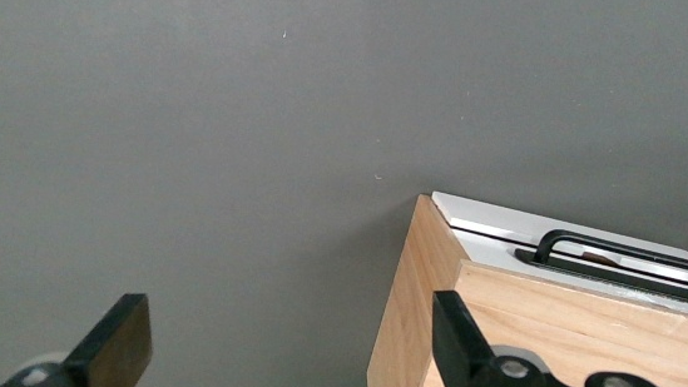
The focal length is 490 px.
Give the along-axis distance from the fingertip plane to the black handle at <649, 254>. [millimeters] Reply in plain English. Depth-wise, along the approach, the black handle at <649, 254> lies in front of the fingers by 279 millimeters.
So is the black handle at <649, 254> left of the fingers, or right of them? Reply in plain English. The side of the gripper that the black handle at <649, 254> is on is the right.
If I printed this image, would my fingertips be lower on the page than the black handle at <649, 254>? Yes.
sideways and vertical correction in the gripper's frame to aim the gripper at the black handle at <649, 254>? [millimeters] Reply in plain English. In the end effector's frame, pointing the fingers straight at the black handle at <649, 254> calls for a shift of 313 millimeters right and 69 millimeters down.
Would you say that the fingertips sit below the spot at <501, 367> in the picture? No.
